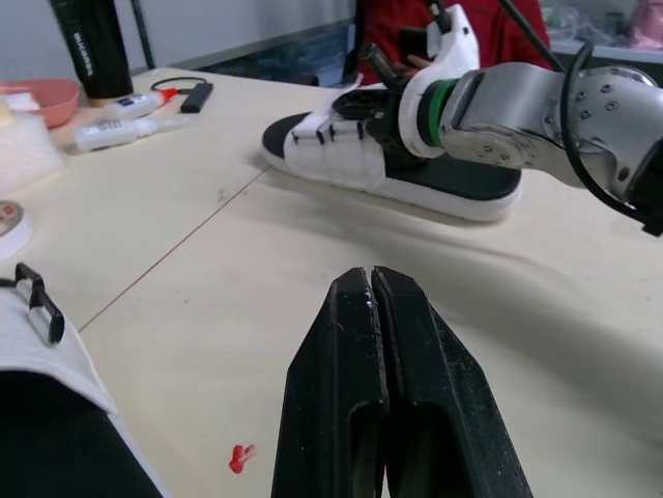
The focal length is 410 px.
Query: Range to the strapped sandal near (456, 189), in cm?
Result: roughly 33.4 cm
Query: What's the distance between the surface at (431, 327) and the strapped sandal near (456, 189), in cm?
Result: roughly 28.5 cm
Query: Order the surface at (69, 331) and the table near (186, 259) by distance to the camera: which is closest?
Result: the surface at (69, 331)
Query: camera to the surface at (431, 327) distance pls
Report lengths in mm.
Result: roughly 69 mm
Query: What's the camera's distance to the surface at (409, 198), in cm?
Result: roughly 35.1 cm
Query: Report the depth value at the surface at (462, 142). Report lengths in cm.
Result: roughly 27.1 cm
